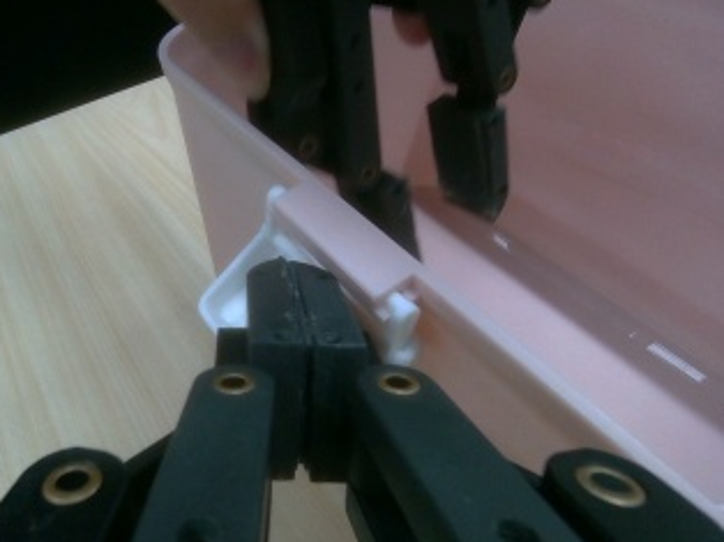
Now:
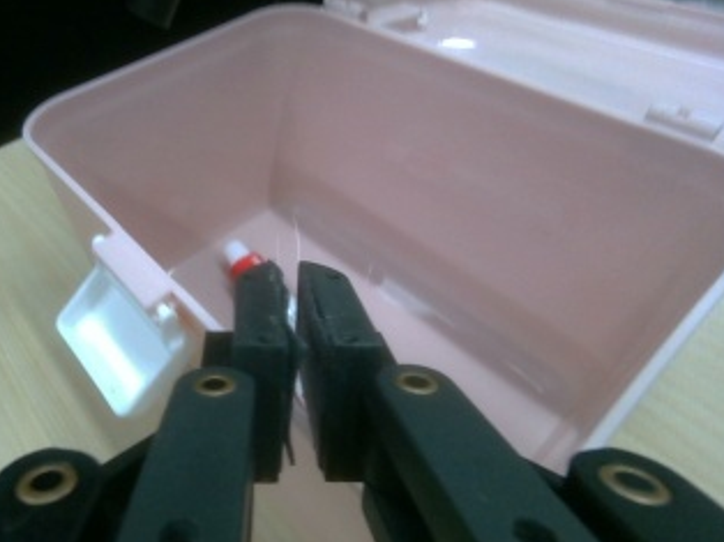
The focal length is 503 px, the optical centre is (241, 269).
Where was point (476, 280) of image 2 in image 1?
[687, 304]
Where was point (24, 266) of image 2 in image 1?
[111, 231]
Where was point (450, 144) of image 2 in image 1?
[702, 120]
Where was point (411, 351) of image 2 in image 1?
[592, 386]
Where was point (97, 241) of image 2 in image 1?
[277, 193]
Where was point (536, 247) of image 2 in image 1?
out of view
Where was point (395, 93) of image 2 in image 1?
[623, 50]
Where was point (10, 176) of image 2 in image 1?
[99, 132]
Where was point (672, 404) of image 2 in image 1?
out of view
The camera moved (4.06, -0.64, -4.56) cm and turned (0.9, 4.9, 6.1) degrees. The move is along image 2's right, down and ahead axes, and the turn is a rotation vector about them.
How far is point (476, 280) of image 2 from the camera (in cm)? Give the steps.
Match in image 1: (687, 304)
Lens distortion: small
Corrected for the turn = (687, 304) rotated by (-0.9, -4.9, -6.1) degrees = (617, 267)
Parallax in x = 617 - 476 = 141 px
Pixels from centre = 617 - 241 = 376 px
Depth = (focal length * move right - pixels from centre * move ahead) / parallax = (503 * 4.06 - 376 * (-4.56)) / 141 = (2042.18 - (-1714.56)) / 141 = 3756.74 / 141 = 26.6 cm
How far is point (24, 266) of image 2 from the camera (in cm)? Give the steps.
Match in image 1: (111, 231)
Lens distortion: small
Corrected for the turn = (111, 231) rotated by (-0.9, -4.9, -6.1) degrees = (61, 255)
Parallax in x = 61 - 24 = 37 px
Pixels from centre = 61 - 241 = -180 px
Depth = (focal length * move right - pixels from centre * move ahead) / parallax = (503 * 4.06 - (-180) * (-4.56)) / 37 = (2042.18 - 820.8) / 37 = 1221.38 / 37 = 33.0 cm
